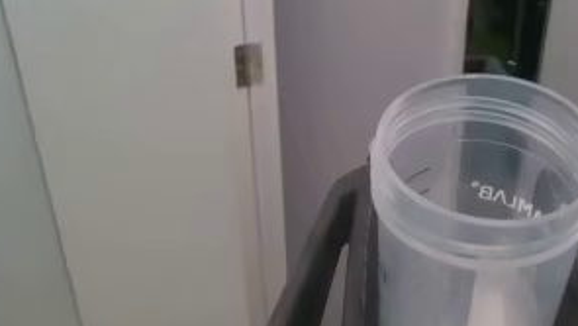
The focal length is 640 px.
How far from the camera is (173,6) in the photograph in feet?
2.251

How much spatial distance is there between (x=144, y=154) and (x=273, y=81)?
0.704ft

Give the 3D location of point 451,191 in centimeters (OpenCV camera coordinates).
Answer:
(3.1, 0.5, 11.9)

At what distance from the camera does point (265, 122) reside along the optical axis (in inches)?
27.41

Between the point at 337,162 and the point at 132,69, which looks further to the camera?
the point at 337,162

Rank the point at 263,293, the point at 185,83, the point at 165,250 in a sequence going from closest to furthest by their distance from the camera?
the point at 185,83, the point at 263,293, the point at 165,250

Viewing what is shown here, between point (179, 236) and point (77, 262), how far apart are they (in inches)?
10.66

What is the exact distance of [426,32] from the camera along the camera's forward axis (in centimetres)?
79.3

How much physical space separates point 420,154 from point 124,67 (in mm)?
694

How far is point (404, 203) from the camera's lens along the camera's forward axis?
92 mm

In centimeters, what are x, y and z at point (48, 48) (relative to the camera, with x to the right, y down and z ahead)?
(-28.4, -13.5, 84.6)

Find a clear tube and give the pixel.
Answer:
(482, 283)

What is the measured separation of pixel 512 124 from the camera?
11.0cm

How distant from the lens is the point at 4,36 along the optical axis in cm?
88.7

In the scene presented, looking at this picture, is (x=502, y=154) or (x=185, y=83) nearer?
(x=502, y=154)

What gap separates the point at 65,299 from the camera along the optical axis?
41.61 inches

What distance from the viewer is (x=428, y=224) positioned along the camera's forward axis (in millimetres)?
90

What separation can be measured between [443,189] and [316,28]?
2.507 ft
